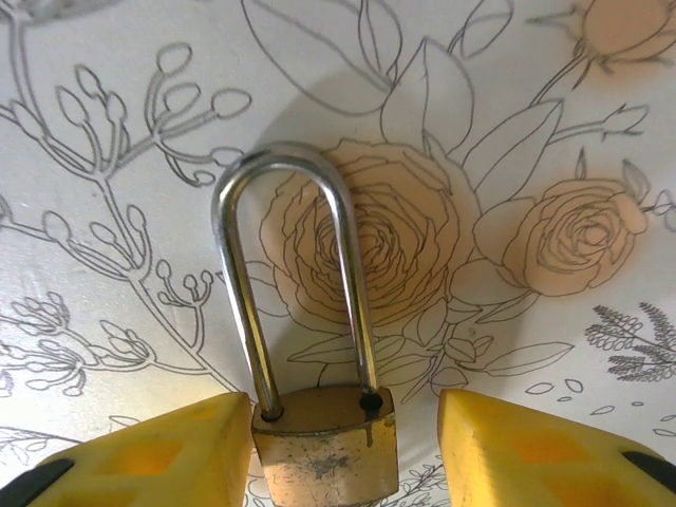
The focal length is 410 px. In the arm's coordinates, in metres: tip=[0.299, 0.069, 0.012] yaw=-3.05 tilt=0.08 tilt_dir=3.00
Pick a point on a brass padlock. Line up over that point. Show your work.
Brass padlock: pixel (327, 454)
Spot straight below the gripper: (346, 410)
Offset right in the image: about -0.004 m
Offset up in the image: about -0.002 m
Image right, in the arm's axes = (cos(yaw), sin(yaw)) = (cos(-3.05), sin(-3.05)) = (-0.996, -0.091)
Image up, in the arm's axes = (-sin(yaw), cos(yaw)) = (0.091, -0.996)
Move = offset right * image right + offset up * image up = -0.004 * (-0.996, -0.091) + (-0.002) * (0.091, -0.996) = (0.004, 0.002) m
New position = tip + move = (0.299, 0.069) + (0.004, 0.002) = (0.303, 0.071) m
Length of the move = sqrt(0.004^2 + 0.002^2) = 0.004 m
Lined up already (within 0.02 m)? 0.004 < 0.02, so yes
